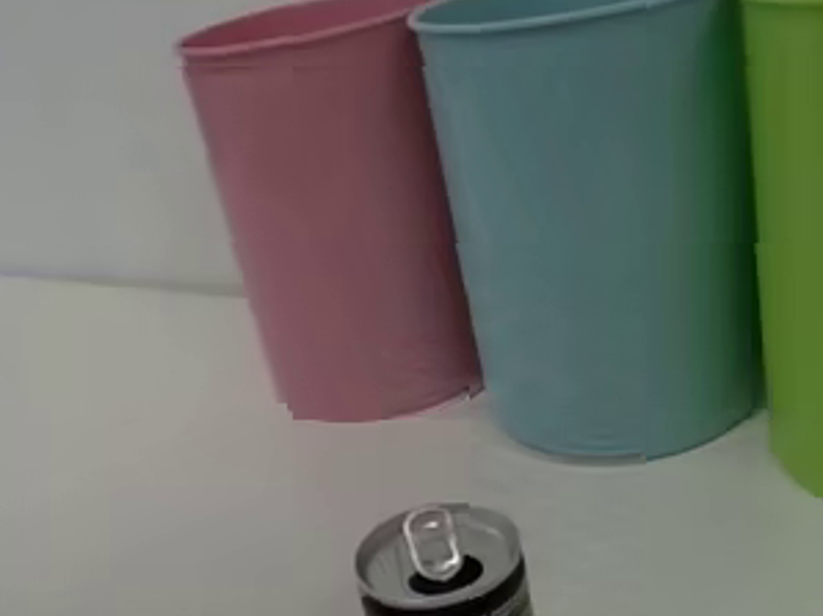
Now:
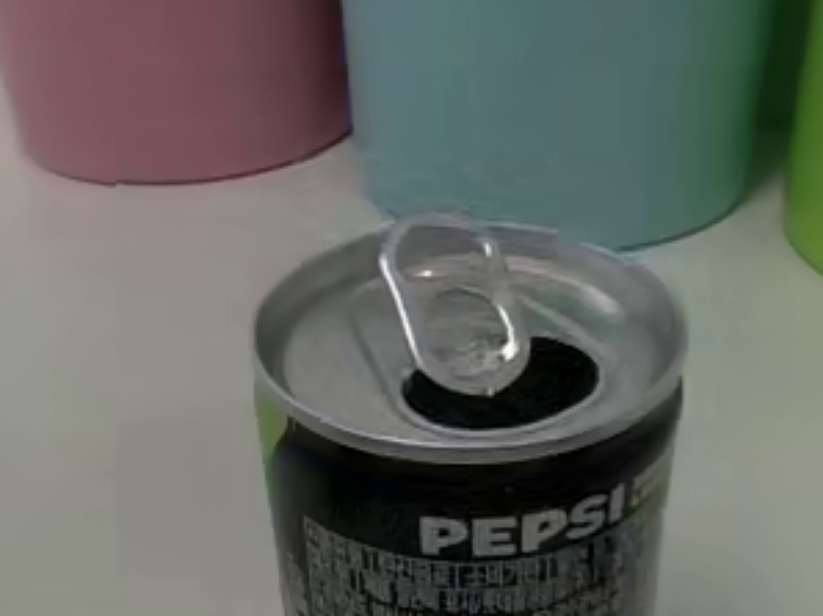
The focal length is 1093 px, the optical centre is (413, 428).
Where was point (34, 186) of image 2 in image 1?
[278, 424]
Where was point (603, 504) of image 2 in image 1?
out of view
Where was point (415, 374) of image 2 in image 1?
[415, 573]
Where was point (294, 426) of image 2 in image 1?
[366, 594]
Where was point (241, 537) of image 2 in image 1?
out of view
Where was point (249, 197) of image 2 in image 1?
[414, 428]
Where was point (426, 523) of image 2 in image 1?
out of view
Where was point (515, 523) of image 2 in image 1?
out of view
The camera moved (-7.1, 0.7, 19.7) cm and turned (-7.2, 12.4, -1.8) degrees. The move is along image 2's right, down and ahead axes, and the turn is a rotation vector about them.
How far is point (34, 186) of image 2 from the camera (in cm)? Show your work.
Match in image 1: (278, 424)
Lens distortion: small
Without the rotation = (278, 424) rotated by (7.2, -12.4, 1.8) degrees = (27, 273)
Shift in y = 273 - 186 = 87 px
Pixels from centre = 273 - 428 = -155 px
Depth = (focal length * move down - pixels from centre * move ahead) / shift = (1093 * 0.7 - (-155) * 19.7) / 87 = (765.1 - (-3053.5)) / 87 = 3818.6 / 87 = 43.9 cm
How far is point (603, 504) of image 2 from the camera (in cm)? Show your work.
Match in image 1: out of view, so can't triangulate
Depth: about 11.8 cm
